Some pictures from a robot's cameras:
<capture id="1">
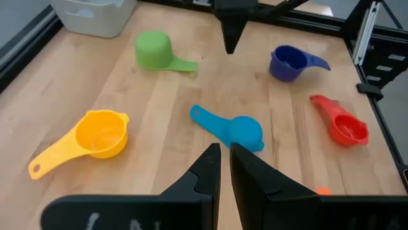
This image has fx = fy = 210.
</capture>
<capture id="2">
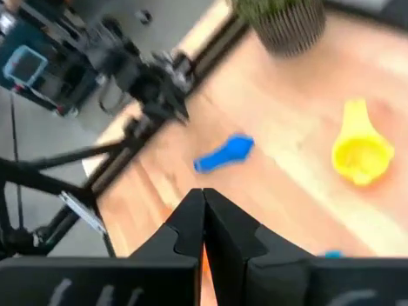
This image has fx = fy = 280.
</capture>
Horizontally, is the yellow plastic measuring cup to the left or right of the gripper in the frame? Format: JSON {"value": "right"}
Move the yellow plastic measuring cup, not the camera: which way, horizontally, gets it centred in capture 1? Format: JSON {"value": "right"}
